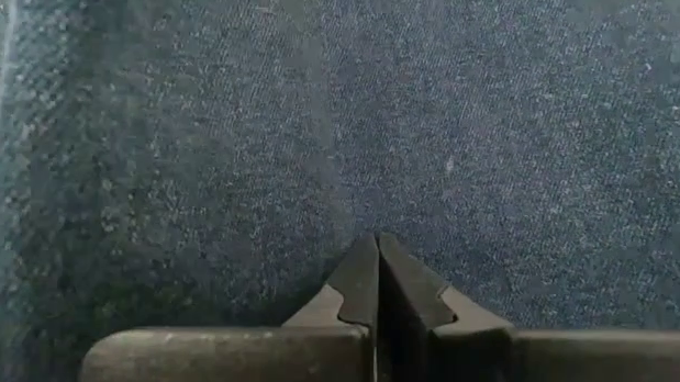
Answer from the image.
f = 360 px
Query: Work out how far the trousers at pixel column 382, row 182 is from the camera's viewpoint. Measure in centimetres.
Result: Estimated at 11.0 centimetres.
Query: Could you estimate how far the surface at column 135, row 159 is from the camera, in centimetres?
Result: Looks like 9.5 centimetres.
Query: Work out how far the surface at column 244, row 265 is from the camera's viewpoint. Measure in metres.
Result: Looks like 0.096 metres.
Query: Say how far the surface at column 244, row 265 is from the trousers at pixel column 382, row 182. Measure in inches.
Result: Close to 1.9 inches.
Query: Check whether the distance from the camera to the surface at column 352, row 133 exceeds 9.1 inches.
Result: no
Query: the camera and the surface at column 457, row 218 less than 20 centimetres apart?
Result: yes
